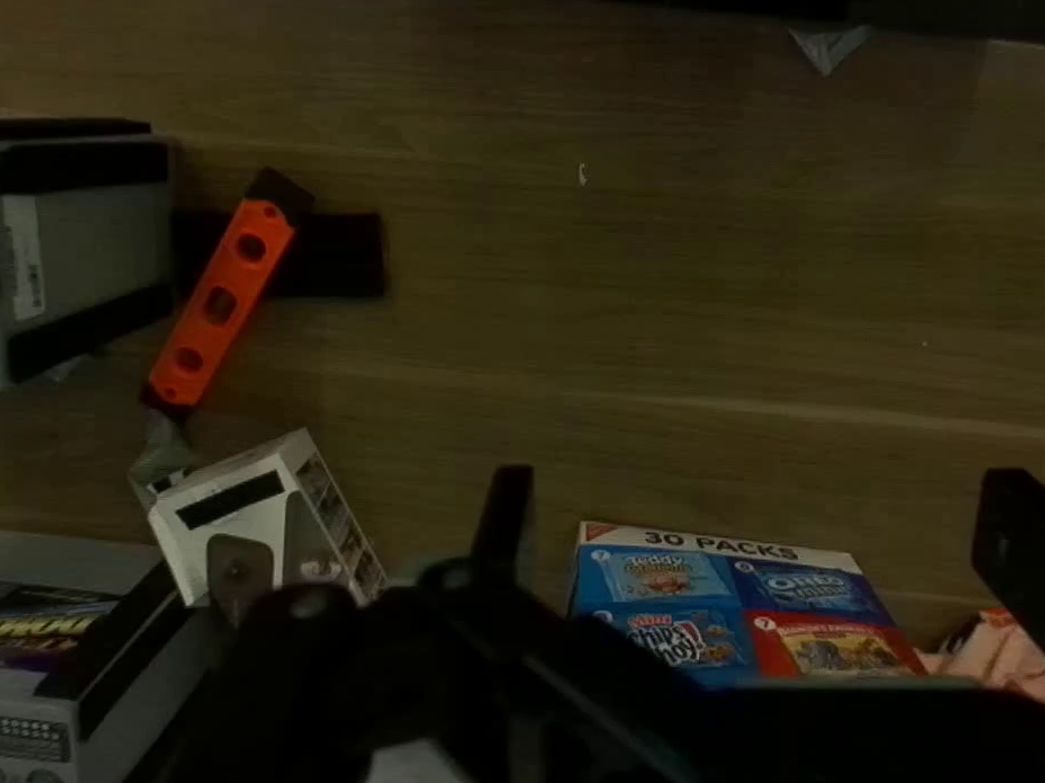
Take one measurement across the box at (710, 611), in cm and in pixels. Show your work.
Physical span ≈ 24.3 cm
Endpoints: (572, 595), (898, 633)
Span in the image = √((898 - 572)² + (633 - 595)²) = 328 px
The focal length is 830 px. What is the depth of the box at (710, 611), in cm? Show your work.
Distance from the camera = focal length × physical span / span in the image = 830 × 24.3 / 328 = 61.5 cm
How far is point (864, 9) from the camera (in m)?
0.587
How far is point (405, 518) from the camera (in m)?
0.722
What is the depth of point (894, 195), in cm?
62.3
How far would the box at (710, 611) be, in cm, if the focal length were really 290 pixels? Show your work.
Distance from the camera = focal length × physical span / span in the image = 290 × 24.3 / 328 = 21.5 cm
